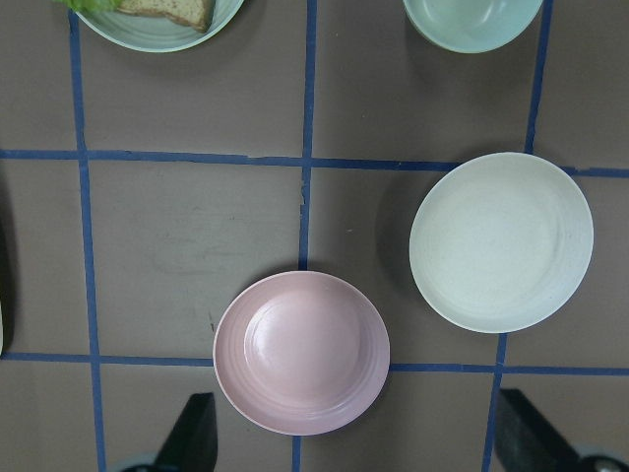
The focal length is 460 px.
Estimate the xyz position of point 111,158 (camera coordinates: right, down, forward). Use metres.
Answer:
(-0.222, -0.085, 0.499)

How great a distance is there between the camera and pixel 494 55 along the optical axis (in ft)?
1.57

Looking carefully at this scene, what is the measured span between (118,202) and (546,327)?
51.9 centimetres

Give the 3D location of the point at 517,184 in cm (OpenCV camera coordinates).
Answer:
(22.3, -5.6, 49.9)

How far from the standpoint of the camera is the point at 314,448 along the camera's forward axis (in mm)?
575

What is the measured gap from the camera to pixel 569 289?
511 mm

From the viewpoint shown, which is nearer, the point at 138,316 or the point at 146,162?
the point at 146,162

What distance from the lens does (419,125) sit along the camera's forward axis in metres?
0.49

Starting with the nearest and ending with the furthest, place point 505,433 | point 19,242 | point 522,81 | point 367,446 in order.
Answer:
point 505,433, point 522,81, point 19,242, point 367,446

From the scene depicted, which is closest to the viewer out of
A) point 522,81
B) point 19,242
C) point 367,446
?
point 522,81

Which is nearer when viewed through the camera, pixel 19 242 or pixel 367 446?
pixel 19 242

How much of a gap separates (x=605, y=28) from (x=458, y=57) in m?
0.16

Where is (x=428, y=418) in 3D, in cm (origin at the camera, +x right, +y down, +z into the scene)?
(14.2, 22.7, 56.7)

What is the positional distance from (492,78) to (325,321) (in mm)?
327

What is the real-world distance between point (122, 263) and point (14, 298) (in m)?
0.14

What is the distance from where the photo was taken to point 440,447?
576 mm

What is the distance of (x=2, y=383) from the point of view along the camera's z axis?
55.3cm

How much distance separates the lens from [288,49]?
0.48 metres

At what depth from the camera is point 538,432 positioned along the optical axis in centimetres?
11.9

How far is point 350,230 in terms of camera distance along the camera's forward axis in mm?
518

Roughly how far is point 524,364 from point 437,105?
1.073 ft

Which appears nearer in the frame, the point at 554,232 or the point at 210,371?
the point at 554,232

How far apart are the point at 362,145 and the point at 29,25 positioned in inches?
14.54
